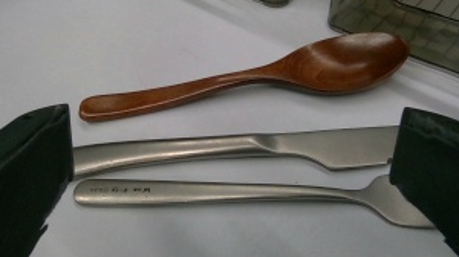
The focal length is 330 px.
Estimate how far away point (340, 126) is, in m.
0.165
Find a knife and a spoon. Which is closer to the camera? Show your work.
Knife: at (341, 149), depth ≈ 15.5 cm
Spoon: at (341, 63), depth ≈ 17.8 cm
Comparison: 15.5 < 17.8
Closer: knife
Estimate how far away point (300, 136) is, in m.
0.162
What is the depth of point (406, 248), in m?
0.124
